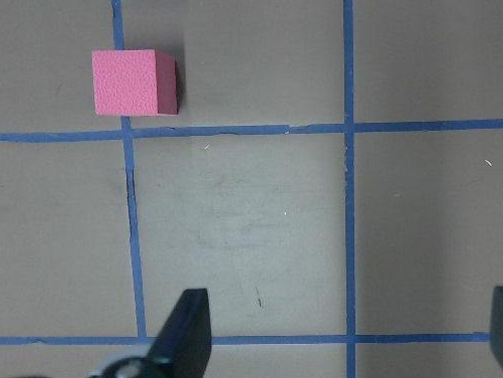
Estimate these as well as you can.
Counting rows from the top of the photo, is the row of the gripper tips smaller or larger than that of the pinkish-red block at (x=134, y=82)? larger
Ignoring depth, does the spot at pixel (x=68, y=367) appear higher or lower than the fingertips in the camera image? lower
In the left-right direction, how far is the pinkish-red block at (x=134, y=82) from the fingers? left 19.0 centimetres
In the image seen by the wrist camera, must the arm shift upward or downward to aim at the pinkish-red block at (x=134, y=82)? up
